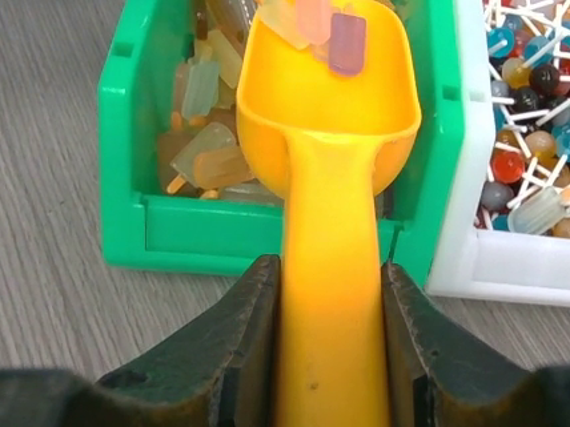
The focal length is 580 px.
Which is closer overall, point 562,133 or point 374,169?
point 374,169

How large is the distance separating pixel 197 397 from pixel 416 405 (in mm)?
28

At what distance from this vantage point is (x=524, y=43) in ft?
0.88

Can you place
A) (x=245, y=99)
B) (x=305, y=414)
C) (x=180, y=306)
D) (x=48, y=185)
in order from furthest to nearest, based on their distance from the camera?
(x=48, y=185), (x=180, y=306), (x=245, y=99), (x=305, y=414)

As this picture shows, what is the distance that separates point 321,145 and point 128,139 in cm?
7.4

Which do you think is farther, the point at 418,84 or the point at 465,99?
the point at 418,84

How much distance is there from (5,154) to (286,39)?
13.7 cm

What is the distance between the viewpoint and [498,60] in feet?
0.89

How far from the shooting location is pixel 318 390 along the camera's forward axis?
0.11m

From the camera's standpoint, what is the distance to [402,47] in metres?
0.21

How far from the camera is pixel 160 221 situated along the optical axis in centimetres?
21.2

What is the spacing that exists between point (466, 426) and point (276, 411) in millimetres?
65

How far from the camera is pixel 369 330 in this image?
11.7cm

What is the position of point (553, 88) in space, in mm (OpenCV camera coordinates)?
(123, -57, 252)

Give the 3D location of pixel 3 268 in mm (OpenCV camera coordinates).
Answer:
(-112, 22, 242)

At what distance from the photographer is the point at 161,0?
21.7cm

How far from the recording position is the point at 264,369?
0.357 feet

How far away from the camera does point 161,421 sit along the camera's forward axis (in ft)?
0.17

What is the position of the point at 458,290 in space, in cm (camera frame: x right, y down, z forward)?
(6.8, 3.0, 21.9)

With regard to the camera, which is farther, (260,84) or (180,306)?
(180,306)

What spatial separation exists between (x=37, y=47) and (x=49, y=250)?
110 mm

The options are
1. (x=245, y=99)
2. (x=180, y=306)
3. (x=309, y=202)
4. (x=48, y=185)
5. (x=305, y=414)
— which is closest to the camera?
(x=305, y=414)

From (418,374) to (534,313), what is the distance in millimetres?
198
